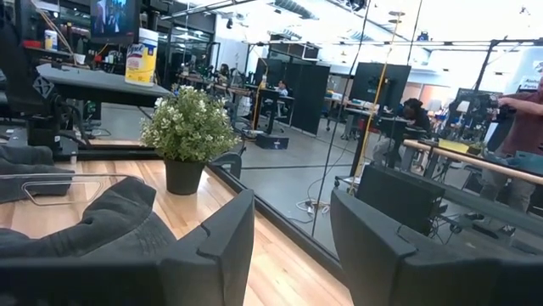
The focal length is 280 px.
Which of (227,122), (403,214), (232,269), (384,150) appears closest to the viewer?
(232,269)

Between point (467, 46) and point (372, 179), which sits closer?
point (372, 179)

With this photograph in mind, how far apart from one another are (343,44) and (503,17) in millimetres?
2304

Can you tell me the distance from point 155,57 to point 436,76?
4909 millimetres

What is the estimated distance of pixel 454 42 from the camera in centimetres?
433.6

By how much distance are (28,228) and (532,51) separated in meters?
5.762

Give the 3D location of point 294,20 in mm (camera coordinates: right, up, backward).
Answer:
(470, 2405, -4945)

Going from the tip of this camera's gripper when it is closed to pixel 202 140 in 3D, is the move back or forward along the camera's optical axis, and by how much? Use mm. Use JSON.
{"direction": "forward", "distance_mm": 408}

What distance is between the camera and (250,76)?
4.801 meters

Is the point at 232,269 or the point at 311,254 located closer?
the point at 232,269

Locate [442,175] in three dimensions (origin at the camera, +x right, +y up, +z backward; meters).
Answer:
(1.654, -0.203, -2.596)

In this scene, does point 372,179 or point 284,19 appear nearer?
point 372,179

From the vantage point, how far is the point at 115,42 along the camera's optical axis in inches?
40.35

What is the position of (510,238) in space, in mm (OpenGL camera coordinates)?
(2405, -837, -2707)

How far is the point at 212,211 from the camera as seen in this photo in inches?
21.36

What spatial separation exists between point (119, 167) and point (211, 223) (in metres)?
0.666

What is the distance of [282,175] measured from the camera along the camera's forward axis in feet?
11.288

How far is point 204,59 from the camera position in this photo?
16.115 ft

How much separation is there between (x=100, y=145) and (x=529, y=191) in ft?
9.908

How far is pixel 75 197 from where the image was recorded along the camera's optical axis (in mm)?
485

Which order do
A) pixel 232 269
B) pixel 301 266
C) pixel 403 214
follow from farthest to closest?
pixel 403 214, pixel 301 266, pixel 232 269

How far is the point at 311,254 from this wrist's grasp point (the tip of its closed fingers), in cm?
38.1

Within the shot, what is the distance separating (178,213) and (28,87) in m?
0.376

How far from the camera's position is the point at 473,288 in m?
0.042

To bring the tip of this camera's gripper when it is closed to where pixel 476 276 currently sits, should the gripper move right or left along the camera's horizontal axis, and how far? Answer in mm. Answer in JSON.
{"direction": "right", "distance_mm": 22}

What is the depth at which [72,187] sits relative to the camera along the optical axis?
515 mm

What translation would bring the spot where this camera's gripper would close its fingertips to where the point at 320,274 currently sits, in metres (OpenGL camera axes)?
(0.068, -0.165, -0.308)
